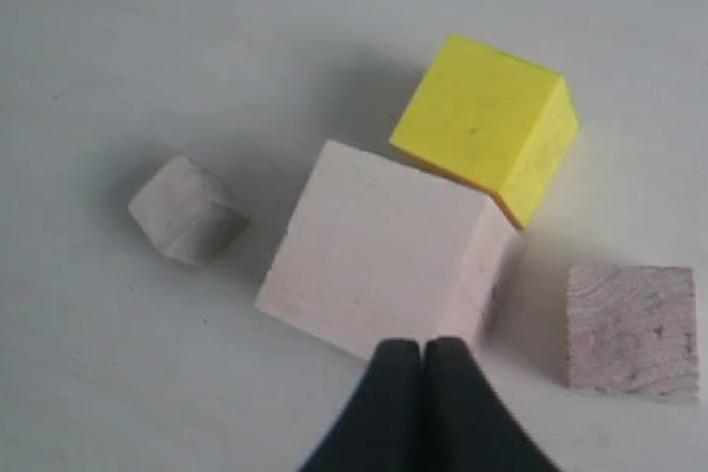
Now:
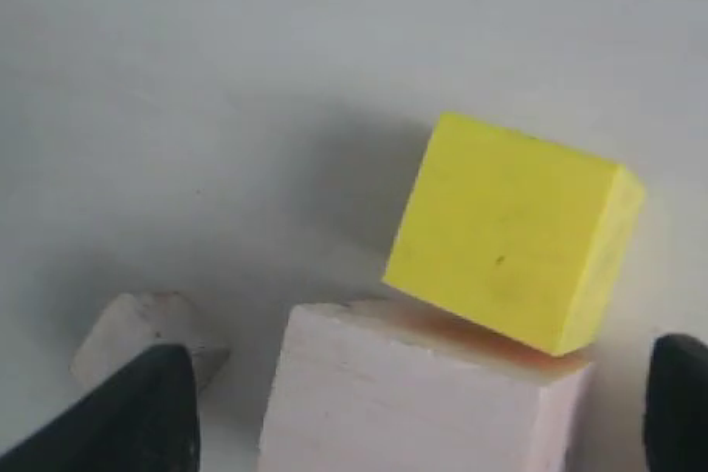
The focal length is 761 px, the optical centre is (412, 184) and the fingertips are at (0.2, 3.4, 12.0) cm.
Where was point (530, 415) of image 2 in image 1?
[477, 211]
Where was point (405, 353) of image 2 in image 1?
[400, 170]
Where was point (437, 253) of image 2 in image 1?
[431, 124]
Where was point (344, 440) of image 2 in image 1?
[350, 224]
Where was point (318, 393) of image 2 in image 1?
[336, 193]
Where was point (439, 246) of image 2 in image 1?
[433, 120]
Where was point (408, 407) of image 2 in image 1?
[397, 204]
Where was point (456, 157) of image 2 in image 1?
[453, 62]
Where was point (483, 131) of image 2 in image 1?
[474, 47]
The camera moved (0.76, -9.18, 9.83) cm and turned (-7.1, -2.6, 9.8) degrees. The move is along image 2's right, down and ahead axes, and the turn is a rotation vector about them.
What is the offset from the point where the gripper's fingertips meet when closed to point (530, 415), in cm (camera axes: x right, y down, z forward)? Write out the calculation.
Match in image 1: (477, 211)
Lens distortion: small
With the camera's turn undone = (477, 211) rotated by (7.1, 2.6, -9.8) degrees = (508, 102)
Shift in y = 102 - 415 = -313 px
Pixels from centre = 102 - 184 = -82 px
Depth = (focal length × move down - pixels from centre × move ahead) / shift = (761 × (-9.18) - (-82) × 9.83) / (-313) = (-6985.98 - (-806.06)) / (-313) = -6179.92 / (-313) = 19.7 cm
Right of the camera = (x - centre x) × depth / focal length = (530 - 412) × 19.7 / 761 = 3.1 cm
Down from the camera = (y - centre y) × depth / focal length = (415 - 184) × 19.7 / 761 = 6.0 cm
From the fingertips = (right, down, depth) - fingertips = (3.1, 6.0, 19.7) - (0.2, 3.4, 12.0) = (2.9, 2.6, 7.7) cm
Would the fingertips close on that exact spot? no
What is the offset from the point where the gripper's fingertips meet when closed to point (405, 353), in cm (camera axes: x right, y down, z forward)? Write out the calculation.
Match in image 1: (400, 170)
Lens distortion: small
With the camera's turn undone = (400, 170) rotated by (7.1, 2.6, -9.8) degrees = (424, 75)
Shift in y = 75 - 353 = -278 px
Pixels from centre = 75 - 184 = -109 px
Depth = (focal length × move down - pixels from centre × move ahead) / shift = (761 × (-9.18) - (-109) × 9.83) / (-278) = (-6985.98 - (-1071.47)) / (-278) = -5914.51 / (-278) = 21.3 cm
Right of the camera = (x - centre x) × depth / focal length = (405 - 412) × 21.3 / 761 = -0.2 cm
Down from the camera = (y - centre y) × depth / focal length = (353 - 184) × 21.3 / 761 = 4.7 cm
From the fingertips = (right, down, depth) - fingertips = (-0.2, 4.7, 21.3) - (0.2, 3.4, 12.0) = (-0.4, 1.3, 9.3) cm
Would the fingertips close on that exact spot? no
